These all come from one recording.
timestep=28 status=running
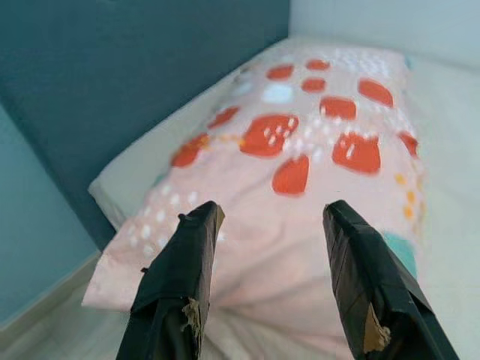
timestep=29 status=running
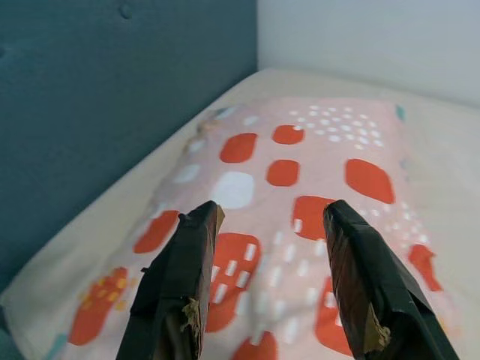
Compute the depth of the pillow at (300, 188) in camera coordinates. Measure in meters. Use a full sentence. The pillow at (300, 188) has a depth from the camera of 0.328 m.
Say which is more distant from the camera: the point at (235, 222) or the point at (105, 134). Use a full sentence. Given the point at (235, 222) and the point at (105, 134), the farther one from the lens is the point at (105, 134).
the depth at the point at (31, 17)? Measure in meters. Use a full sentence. From where the picture was taken, the point at (31, 17) is about 0.396 m away.
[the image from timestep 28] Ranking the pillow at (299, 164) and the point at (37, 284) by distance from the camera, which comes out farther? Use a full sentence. Of the pillow at (299, 164) and the point at (37, 284), the more remote from the camera is the point at (37, 284).
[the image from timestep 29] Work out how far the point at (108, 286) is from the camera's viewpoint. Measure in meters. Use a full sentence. The estimated depth of the point at (108, 286) from the camera is 0.283 m.
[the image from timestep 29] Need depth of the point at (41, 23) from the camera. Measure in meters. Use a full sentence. The point at (41, 23) has a depth from the camera of 0.406 m.
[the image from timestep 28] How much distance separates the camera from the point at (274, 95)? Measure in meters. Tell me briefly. The point at (274, 95) is at a depth of 0.469 m.
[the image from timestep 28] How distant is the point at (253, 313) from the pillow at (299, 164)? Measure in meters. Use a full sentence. A straight line from the pillow at (299, 164) to the point at (253, 313) would be 0.177 m long.
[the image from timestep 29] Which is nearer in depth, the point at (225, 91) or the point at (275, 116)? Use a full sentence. Comparing the point at (225, 91) and the point at (275, 116), the smaller distance from the camera belongs to the point at (275, 116).
